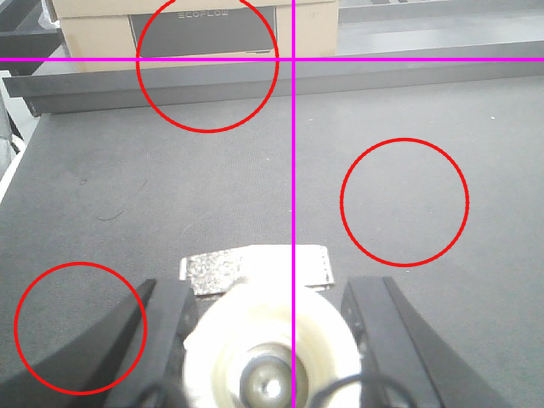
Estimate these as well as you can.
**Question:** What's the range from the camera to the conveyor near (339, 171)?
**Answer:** 675 millimetres

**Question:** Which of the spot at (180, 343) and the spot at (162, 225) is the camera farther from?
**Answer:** the spot at (162, 225)

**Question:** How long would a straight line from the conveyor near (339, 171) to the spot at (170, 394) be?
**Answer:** 615 millimetres

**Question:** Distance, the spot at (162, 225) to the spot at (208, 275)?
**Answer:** 470 millimetres

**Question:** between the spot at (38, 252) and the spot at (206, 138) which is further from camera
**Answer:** the spot at (206, 138)

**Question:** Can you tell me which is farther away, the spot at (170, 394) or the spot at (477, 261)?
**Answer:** the spot at (477, 261)

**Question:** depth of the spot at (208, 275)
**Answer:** 152 millimetres

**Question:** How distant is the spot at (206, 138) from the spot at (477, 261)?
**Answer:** 460 millimetres

